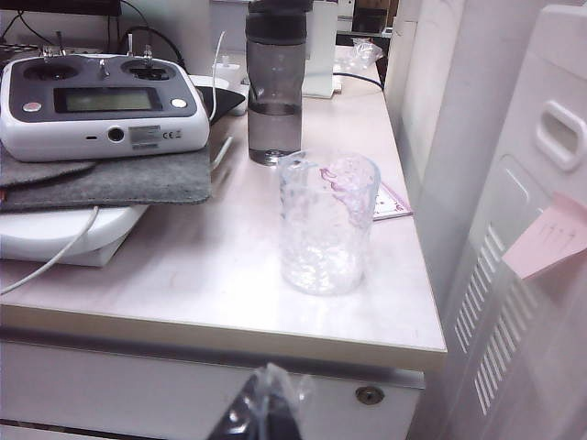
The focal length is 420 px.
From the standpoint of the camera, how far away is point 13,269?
343 mm

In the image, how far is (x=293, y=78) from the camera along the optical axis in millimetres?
496

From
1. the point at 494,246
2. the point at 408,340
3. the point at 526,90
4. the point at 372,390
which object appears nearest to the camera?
the point at 408,340

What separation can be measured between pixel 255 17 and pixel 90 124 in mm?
217

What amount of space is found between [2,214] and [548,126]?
0.458 metres

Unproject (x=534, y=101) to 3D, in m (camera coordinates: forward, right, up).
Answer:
(0.404, 0.225, 0.116)

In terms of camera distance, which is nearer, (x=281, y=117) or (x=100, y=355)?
(x=100, y=355)

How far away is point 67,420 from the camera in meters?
0.422

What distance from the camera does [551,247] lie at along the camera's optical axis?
33.6 centimetres

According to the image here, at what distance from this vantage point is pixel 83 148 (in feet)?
1.159

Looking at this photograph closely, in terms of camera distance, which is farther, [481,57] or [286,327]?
[481,57]

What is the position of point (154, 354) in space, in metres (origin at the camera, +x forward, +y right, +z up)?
(0.345, -0.121, -0.110)

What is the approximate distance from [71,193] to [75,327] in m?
0.103

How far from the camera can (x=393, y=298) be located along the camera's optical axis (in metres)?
0.339

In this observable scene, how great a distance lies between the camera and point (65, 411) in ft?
1.352

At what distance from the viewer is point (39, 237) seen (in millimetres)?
291

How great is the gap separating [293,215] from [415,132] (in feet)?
1.306

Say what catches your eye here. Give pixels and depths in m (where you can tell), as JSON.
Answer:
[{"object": "grey remote controller", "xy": [102, 103], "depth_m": 0.370}, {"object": "clear rippled plastic mug", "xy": [326, 225]}, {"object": "smoky-grey bottle", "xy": [273, 87], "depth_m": 0.494}]
